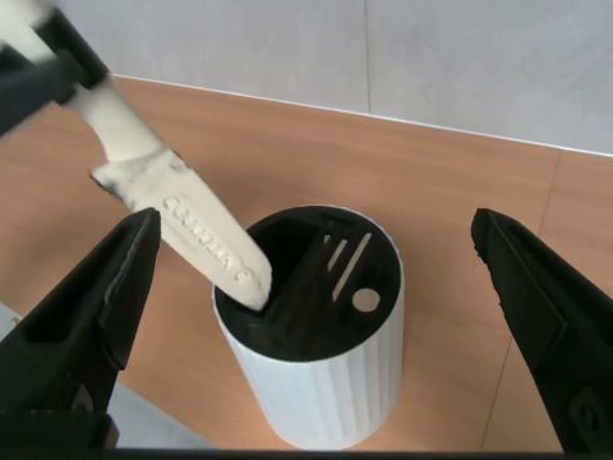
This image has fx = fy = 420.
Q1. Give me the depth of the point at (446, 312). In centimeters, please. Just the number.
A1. 49.7

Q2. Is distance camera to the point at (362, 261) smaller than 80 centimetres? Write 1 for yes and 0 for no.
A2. 1

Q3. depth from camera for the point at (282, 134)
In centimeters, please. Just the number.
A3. 78.9

